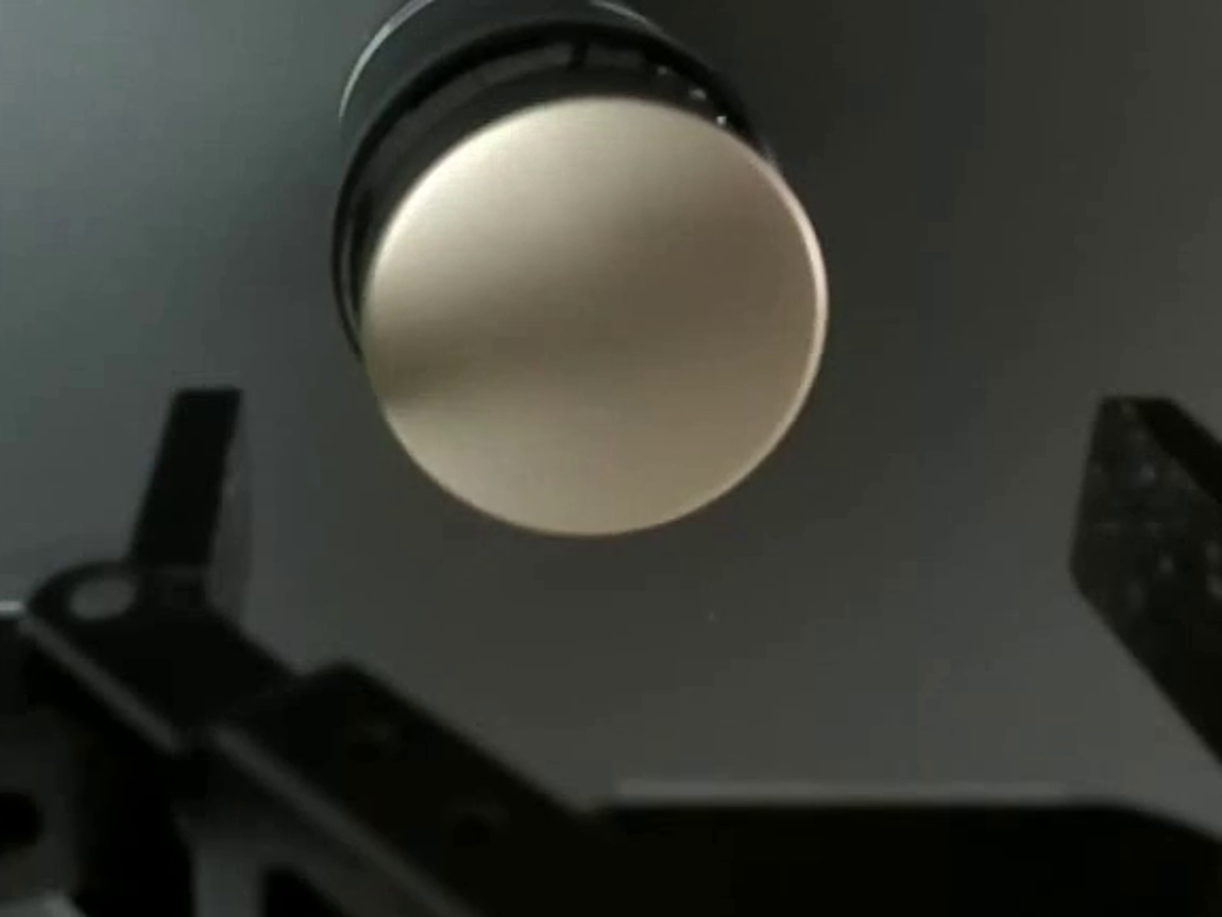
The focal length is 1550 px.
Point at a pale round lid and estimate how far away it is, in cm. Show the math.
Position in the image: (596, 272)
Edges: (432, 477), (756, 153)
Apparent size = √((756 - 432)² + (477 - 153)²) = 458 px
Actual size ≈ 5.3 cm
Distance = focal length · actual size / apparent size = 1550 · 5.3 / 458 = 17.9 cm
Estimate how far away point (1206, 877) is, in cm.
8.8
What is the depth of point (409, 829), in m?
0.084
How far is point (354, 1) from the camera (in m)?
0.286
